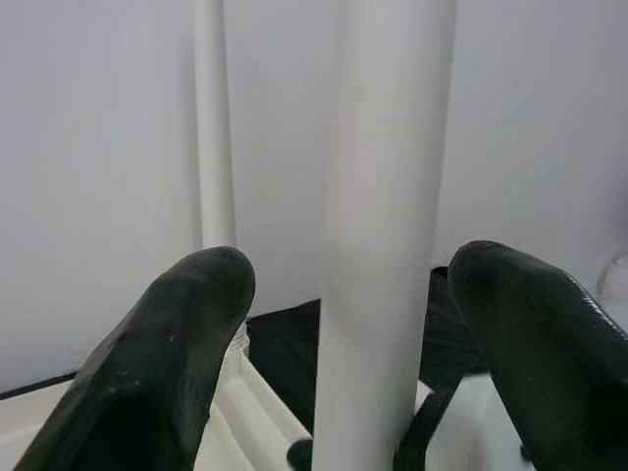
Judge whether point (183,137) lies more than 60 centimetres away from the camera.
No

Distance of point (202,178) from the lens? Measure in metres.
About 0.385 metres

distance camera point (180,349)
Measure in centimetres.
About 6.2 centimetres

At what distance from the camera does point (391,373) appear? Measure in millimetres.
About 117 millimetres

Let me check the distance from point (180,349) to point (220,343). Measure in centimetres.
About 2.0 centimetres

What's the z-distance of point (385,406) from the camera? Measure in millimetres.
About 118 millimetres

